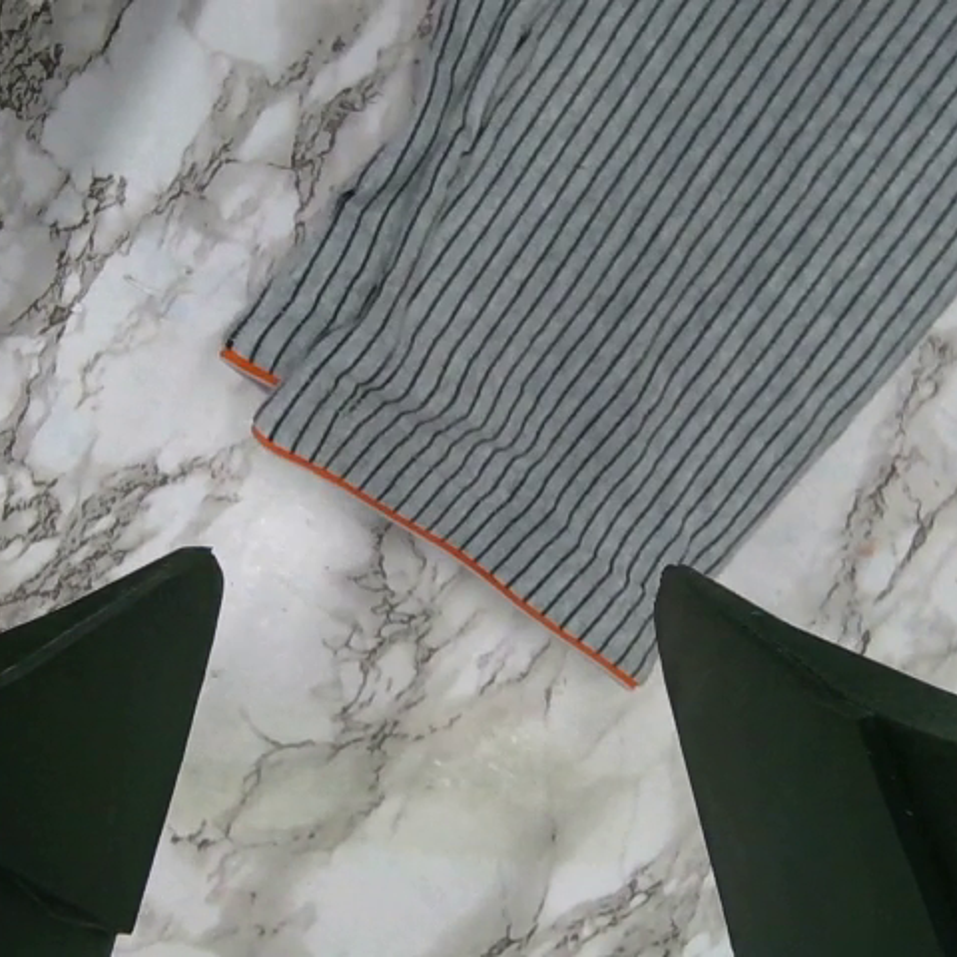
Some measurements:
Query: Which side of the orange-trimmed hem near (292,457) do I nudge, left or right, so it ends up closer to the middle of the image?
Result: left
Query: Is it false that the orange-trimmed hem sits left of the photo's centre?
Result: no
